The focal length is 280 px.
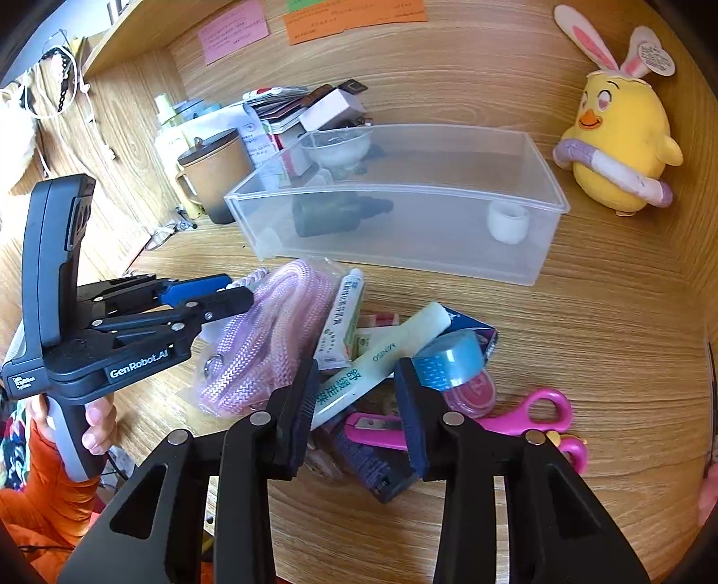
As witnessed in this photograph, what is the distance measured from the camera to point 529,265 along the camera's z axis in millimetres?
165

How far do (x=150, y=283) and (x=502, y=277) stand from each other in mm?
258

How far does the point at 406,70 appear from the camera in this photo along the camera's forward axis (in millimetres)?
289

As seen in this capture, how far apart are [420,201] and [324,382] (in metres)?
0.119

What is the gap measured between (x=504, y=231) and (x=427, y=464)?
14.7cm

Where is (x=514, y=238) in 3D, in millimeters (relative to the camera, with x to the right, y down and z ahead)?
(104, -38, 154)

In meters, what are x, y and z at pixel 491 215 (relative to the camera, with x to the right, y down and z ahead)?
(0.084, -0.050, 0.149)

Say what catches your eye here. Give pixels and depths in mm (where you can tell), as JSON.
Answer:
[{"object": "yellow chick plush", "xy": [619, 144]}, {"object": "pale green tube", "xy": [377, 364], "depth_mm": 122}, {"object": "bagged pink rope", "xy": [264, 333]}, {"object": "clear plastic bin", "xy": [404, 252]}, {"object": "dark bottle", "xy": [332, 216], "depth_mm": 197}, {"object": "small white roll", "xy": [507, 223], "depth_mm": 148}]

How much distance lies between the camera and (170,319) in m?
0.121

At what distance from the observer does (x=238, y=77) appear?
0.344m

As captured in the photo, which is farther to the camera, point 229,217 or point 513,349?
point 229,217

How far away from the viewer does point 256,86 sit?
0.358 meters

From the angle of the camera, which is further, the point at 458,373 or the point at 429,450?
the point at 458,373

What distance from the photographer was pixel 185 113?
1.095 ft

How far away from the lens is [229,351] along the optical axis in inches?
5.86

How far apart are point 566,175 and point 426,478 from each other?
1.365 ft

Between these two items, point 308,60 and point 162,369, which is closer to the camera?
point 162,369

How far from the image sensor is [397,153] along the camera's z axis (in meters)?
0.288
